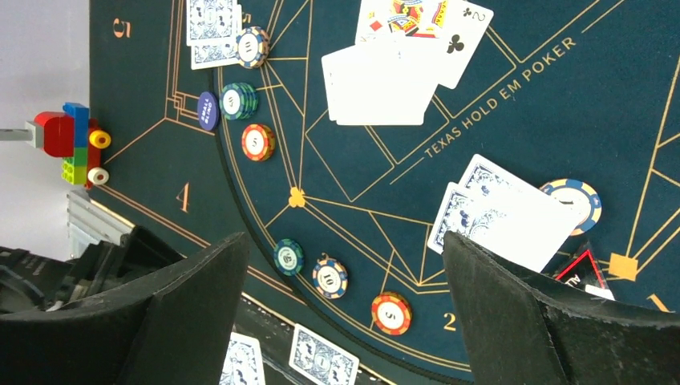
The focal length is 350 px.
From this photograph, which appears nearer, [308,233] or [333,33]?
[333,33]

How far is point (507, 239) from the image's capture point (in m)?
0.270

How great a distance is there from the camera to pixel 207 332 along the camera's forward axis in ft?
0.348

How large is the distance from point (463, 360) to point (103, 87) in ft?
2.126

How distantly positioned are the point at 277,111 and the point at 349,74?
97 mm

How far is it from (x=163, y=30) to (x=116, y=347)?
0.517 meters

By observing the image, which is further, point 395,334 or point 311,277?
point 311,277

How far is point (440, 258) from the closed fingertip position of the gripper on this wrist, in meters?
0.188

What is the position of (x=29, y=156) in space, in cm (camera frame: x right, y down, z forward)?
(-55.4, -7.1, 60.1)

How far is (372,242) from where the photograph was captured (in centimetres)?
34.6

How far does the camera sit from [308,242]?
0.387 meters

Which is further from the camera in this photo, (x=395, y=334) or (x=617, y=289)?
(x=395, y=334)

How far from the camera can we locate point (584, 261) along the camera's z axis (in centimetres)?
25.1

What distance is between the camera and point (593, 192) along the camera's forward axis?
0.761 ft

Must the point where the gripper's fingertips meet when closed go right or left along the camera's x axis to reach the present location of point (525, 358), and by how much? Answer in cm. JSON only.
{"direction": "right", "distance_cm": 4.4}

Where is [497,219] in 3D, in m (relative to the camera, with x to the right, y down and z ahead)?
(0.119, 0.017, 0.273)

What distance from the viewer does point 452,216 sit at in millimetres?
299

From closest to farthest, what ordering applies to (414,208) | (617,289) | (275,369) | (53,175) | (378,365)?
(617,289), (414,208), (378,365), (275,369), (53,175)

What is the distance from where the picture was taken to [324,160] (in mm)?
361

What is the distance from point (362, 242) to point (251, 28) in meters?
0.252

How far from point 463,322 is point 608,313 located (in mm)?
62

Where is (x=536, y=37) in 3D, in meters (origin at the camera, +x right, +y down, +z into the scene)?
(0.139, -0.117, 0.252)

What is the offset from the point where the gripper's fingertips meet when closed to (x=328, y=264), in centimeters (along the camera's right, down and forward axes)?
(-1.7, 4.2, 20.9)

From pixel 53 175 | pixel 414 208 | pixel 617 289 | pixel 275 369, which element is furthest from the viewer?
pixel 53 175

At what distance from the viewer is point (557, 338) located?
6.9 cm

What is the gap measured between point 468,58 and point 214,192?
0.342 m

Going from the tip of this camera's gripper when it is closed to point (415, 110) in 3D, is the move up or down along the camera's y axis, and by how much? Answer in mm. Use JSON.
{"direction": "up", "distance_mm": 102}
